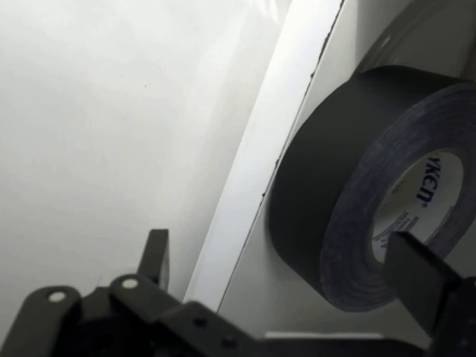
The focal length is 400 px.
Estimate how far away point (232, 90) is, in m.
0.27
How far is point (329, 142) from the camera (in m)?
0.21
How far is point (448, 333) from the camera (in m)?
0.09
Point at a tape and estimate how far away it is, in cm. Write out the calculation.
Location: (387, 169)
Edge pixels: (305, 279), (460, 80)
Apparent size = √((460 - 305)² + (279 - 80)²) = 252 px
True size ≈ 13.5 cm
Distance from the camera = focal length · true size / apparent size = 400 · 13.5 / 252 = 21.4 cm
